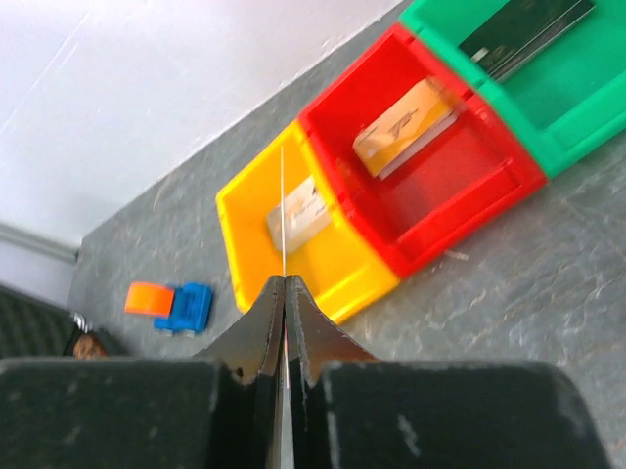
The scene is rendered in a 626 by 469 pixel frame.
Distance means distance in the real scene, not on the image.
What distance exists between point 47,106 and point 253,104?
298 millimetres

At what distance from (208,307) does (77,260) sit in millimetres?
498

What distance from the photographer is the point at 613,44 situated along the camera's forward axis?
319 millimetres

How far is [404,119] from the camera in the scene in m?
0.399

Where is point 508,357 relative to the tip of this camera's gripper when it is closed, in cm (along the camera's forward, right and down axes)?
(13.7, 13.9, 6.4)

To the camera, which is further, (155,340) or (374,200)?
(155,340)

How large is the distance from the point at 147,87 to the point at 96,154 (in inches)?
7.00

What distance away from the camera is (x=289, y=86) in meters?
0.582

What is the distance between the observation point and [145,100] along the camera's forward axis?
59.1cm

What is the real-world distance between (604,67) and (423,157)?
14.3cm

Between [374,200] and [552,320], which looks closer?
[552,320]

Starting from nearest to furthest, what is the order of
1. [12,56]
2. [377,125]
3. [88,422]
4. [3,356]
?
1. [88,422]
2. [377,125]
3. [12,56]
4. [3,356]

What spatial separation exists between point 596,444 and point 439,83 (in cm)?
32.9

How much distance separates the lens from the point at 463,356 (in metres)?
0.303

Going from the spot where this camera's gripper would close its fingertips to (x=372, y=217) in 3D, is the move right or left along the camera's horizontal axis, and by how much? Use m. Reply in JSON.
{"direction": "right", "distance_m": 0.056}

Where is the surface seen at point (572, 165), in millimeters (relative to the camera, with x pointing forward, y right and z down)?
(307, 183, -49)

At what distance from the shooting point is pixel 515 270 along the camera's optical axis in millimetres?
304

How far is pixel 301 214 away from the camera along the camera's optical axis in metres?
0.431

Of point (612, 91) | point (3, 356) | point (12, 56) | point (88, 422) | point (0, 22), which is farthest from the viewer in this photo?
point (3, 356)

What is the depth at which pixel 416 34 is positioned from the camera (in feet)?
1.121

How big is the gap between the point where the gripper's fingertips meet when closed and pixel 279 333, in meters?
0.057

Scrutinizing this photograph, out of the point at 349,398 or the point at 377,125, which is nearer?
the point at 349,398

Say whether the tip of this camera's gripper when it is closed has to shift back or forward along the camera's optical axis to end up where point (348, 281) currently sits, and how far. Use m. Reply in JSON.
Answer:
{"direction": "forward", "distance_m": 0.184}

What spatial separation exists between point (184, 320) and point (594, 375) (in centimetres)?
38.9

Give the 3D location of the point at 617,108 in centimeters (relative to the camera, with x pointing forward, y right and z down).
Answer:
(26.7, 18.6, -7.7)

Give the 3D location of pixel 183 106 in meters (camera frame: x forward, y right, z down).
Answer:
(0.608, -0.190, -0.187)

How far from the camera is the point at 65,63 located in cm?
53.1
